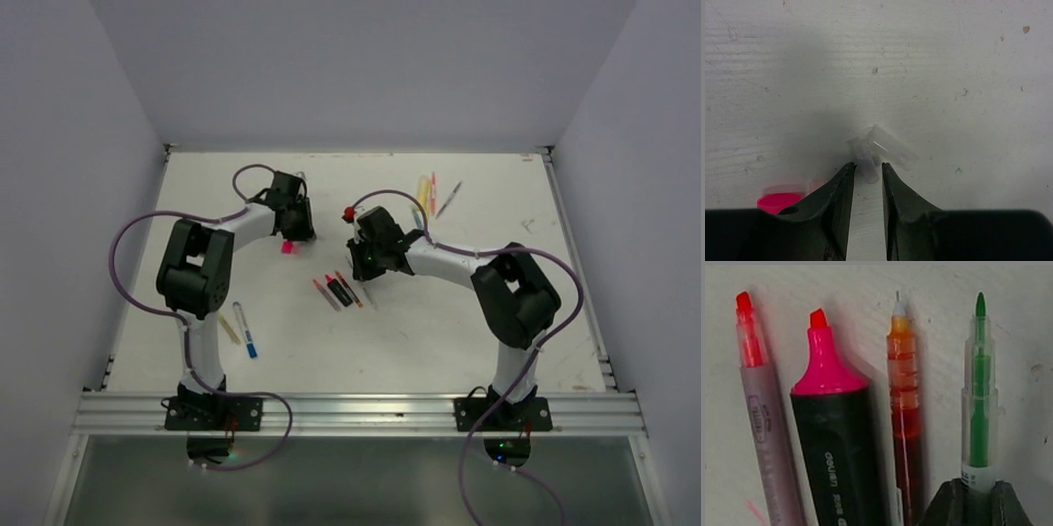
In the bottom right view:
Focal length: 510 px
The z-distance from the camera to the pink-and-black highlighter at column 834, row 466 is eighteen centimetres.
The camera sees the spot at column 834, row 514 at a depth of eighteen centimetres.
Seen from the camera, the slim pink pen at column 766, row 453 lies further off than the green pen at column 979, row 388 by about five centimetres.
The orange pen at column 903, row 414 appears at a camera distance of seventeen centimetres.
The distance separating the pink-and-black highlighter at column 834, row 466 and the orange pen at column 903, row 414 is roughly three centimetres.
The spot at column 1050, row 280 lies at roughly fifteen centimetres from the camera.
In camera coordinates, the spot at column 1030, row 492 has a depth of sixteen centimetres.
